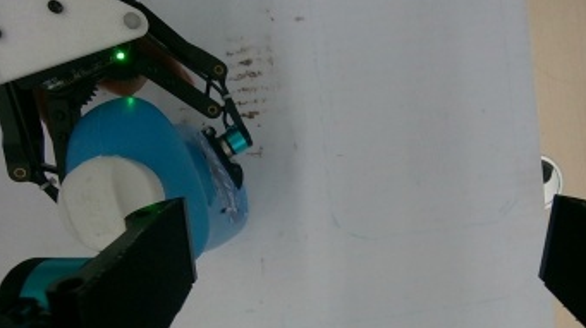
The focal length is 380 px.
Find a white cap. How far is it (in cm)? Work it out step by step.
Position in the image: (112, 184)
Endpoints: (66, 227), (141, 165)
Size in pixels = sqrt((141 - 66)**2 + (227 - 165)**2) = 97 px
True size ~ 3.3 cm
Depth = focal length * true size / size in pixels = 380 * 3.3 / 97 = 12.9 cm
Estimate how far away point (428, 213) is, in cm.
33.5
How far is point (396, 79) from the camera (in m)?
0.334
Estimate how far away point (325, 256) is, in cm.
32.4
